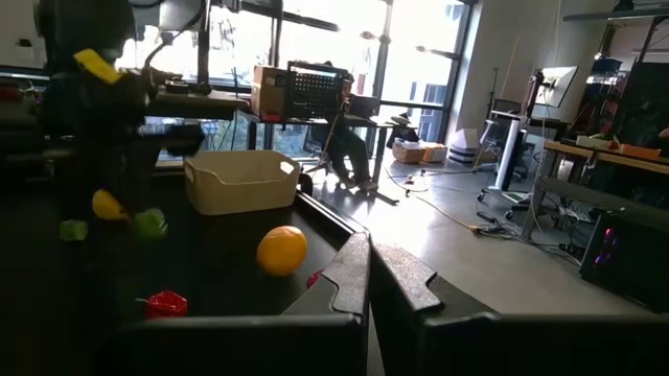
Own-frame vertical fingertip shift toward the round yellow-orange fruit at pixel (282, 249)	Down
jaw tips to the round yellow-orange fruit at pixel (282, 249) forward along the tool axis	25.1 cm
side offset from the jaws to the round yellow-orange fruit at pixel (282, 249)	8.0 cm left
